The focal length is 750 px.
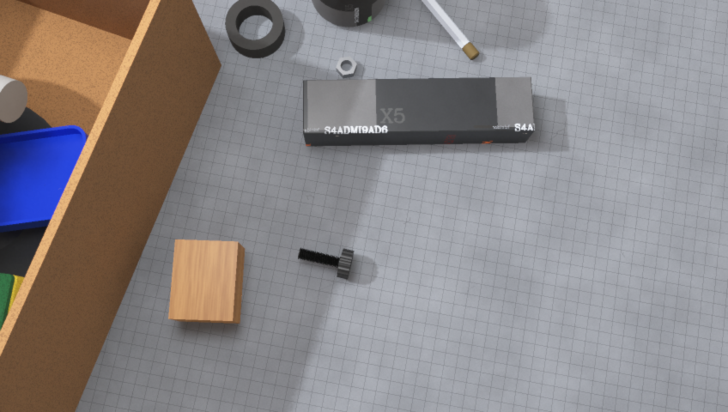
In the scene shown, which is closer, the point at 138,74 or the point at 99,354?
the point at 138,74

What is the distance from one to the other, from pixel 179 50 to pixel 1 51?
0.212m

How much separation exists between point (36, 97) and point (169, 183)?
0.465ft

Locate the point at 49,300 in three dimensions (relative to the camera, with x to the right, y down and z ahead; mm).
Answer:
(-201, 61, 478)

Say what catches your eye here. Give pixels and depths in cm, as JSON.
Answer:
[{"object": "nut", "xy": [346, 61], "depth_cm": 65.3}, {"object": "box", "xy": [417, 111], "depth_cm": 61.1}, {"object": "bolt", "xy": [330, 260], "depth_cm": 60.7}]

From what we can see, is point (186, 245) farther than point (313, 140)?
No

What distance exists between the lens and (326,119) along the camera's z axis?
609 mm

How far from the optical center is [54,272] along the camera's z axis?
18.56 inches

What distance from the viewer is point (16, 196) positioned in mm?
602

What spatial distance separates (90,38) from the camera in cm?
65.8

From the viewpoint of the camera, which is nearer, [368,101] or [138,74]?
[138,74]

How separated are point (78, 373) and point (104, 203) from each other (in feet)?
0.497

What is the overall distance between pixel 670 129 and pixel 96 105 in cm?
49.8

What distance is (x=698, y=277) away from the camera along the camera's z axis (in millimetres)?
624

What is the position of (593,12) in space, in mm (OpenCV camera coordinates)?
(206, -174, 671)

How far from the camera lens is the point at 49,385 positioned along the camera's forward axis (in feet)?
1.728

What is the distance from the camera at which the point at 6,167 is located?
61.0 cm

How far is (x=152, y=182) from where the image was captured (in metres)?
0.588
